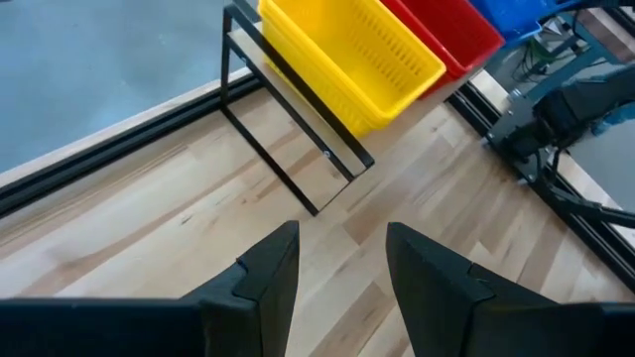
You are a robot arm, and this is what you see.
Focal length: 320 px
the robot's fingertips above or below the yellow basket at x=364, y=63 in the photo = Below
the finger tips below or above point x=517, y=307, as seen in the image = Above
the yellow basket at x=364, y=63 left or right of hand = Right
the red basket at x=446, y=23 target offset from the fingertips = Right by 164 mm / up by 111 mm / forward by 393 mm
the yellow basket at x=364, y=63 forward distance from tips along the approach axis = 292 mm
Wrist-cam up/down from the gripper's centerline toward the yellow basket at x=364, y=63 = Up
